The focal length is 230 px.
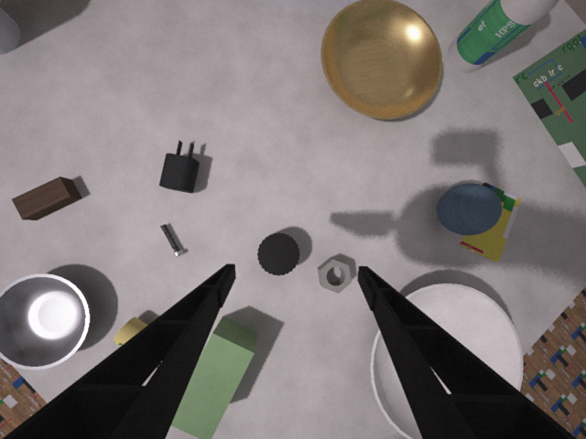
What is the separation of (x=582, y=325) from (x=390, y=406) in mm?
1770

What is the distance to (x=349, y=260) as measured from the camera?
270 mm

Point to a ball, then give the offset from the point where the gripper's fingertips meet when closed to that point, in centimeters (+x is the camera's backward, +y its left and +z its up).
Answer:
(469, 208), offset (-9.6, -17.3, 4.1)

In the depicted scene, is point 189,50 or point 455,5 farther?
point 455,5

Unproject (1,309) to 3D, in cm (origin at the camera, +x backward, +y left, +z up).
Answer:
(-22.3, 27.9, -8.6)

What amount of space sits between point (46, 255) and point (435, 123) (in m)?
0.464

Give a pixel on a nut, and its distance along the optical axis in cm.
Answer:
[340,282], 25.8 cm

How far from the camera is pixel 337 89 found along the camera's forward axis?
10.37 inches

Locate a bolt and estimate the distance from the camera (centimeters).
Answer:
(171, 240), 24.9 centimeters

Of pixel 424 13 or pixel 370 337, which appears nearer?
pixel 370 337

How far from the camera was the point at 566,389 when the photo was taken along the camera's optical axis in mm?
1201

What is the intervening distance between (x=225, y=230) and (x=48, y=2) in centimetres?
32.1

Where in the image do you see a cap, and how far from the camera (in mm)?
(278, 254), 240 mm

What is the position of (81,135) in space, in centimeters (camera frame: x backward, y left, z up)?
(-25.4, 23.0, 9.1)

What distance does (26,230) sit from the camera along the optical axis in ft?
0.801

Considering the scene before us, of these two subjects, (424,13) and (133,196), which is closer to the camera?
(133,196)

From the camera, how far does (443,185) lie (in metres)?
0.285

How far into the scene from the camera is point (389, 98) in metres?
0.281

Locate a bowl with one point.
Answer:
(381, 58)

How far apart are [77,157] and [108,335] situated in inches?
7.60

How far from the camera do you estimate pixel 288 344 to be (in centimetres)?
26.0

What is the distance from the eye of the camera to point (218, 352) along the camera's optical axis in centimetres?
21.2

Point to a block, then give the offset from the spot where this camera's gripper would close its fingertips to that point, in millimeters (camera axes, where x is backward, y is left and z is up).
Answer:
(215, 379), offset (-76, 72, -114)
